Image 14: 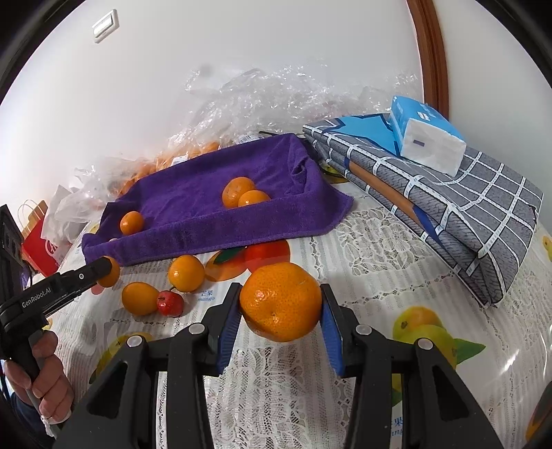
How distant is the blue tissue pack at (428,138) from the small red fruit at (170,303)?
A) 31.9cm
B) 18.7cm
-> A)
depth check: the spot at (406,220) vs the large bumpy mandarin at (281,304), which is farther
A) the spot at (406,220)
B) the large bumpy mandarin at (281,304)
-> A)
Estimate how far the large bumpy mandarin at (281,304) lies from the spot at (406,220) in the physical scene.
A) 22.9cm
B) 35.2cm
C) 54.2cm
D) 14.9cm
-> D)
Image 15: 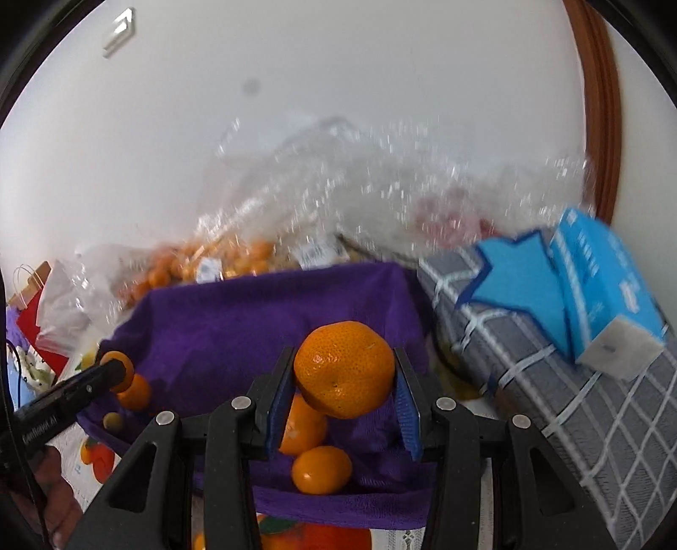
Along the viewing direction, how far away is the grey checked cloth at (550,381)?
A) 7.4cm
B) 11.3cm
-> B)
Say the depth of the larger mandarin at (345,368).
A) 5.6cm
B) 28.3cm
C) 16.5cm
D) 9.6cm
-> D)
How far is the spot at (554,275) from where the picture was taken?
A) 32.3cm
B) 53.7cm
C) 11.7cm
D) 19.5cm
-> D)
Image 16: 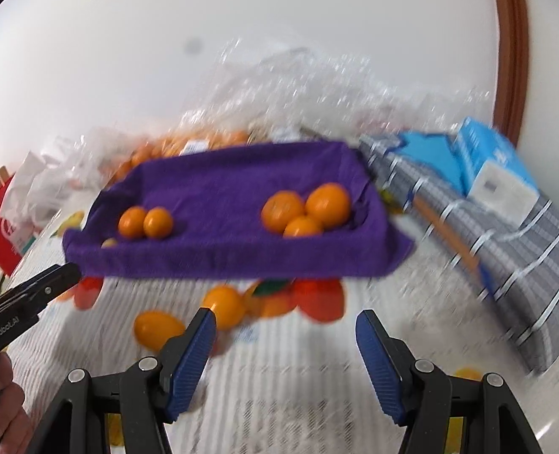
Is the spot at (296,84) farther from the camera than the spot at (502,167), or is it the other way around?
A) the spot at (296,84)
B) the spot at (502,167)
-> A)
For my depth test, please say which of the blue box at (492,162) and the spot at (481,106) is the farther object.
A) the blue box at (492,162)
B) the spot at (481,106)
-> B)
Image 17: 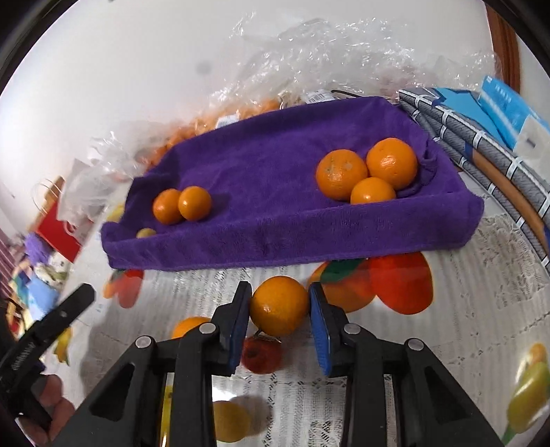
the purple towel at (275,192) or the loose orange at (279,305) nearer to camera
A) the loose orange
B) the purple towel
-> A)
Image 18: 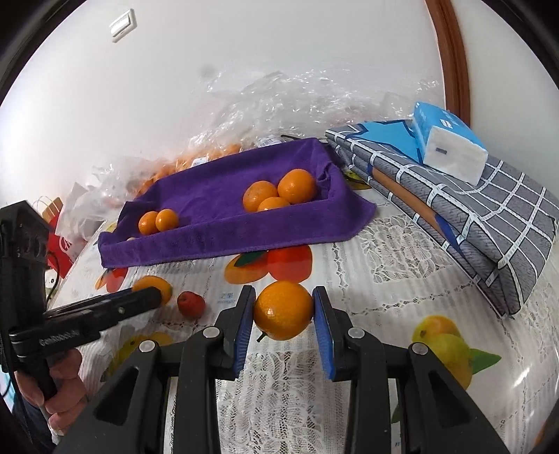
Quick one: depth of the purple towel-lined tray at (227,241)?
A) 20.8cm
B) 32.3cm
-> A)
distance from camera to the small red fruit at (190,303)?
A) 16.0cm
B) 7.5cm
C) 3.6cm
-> A)
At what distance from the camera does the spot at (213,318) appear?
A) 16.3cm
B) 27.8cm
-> A)
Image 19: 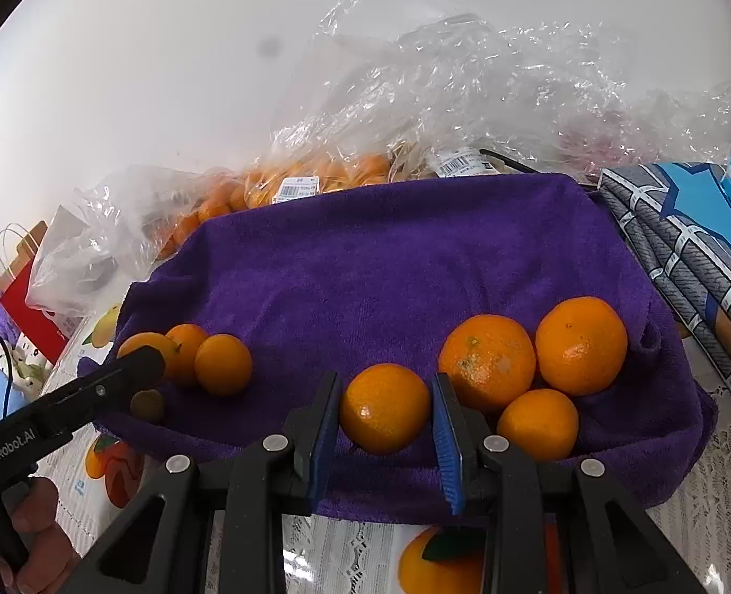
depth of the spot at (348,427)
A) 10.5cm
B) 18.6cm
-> A)
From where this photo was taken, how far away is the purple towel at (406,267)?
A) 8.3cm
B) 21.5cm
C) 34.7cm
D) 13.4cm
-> B)
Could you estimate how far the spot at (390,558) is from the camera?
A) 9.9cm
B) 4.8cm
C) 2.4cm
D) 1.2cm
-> A)
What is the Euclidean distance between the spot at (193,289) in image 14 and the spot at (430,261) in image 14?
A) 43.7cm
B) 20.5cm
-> B)
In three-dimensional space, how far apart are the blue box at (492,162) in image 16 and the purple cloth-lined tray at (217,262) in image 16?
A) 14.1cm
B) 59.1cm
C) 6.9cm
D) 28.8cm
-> D)
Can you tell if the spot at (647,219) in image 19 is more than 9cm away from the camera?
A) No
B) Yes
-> B)
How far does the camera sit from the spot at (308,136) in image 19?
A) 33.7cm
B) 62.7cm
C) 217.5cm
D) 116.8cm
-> A)
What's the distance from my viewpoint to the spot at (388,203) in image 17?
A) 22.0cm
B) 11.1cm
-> B)
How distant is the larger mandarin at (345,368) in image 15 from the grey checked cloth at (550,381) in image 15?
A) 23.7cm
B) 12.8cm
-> B)
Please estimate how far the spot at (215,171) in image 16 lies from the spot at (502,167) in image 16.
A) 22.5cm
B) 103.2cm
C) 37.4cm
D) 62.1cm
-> C)
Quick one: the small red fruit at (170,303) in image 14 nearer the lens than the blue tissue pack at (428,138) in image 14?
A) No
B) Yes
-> B)
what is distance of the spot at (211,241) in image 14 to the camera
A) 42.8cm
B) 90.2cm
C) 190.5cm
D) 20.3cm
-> D)
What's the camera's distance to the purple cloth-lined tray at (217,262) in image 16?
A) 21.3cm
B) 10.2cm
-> A)
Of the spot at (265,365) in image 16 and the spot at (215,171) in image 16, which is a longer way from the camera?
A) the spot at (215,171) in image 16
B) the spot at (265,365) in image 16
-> A)
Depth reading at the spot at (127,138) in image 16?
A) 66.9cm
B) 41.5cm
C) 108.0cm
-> B)
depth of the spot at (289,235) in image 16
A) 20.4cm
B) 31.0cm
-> A)
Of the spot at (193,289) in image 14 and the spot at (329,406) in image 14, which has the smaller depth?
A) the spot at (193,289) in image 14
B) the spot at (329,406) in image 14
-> B)
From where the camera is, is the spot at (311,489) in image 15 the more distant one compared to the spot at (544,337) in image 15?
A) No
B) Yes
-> A)
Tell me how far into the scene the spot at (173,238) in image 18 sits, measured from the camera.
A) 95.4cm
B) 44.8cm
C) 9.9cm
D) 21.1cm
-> D)
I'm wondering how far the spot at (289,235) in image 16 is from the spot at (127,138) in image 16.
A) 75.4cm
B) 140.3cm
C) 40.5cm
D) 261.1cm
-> C)
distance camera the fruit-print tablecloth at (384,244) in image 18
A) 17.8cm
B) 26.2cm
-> A)
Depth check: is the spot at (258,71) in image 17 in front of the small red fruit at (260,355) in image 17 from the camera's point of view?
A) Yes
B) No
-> B)
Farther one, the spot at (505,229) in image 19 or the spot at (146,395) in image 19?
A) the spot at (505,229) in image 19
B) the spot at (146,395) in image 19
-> A)
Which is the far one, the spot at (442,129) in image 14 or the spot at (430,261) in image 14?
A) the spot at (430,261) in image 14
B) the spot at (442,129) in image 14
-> B)
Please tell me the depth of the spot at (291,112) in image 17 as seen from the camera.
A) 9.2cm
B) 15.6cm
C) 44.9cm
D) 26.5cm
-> D)
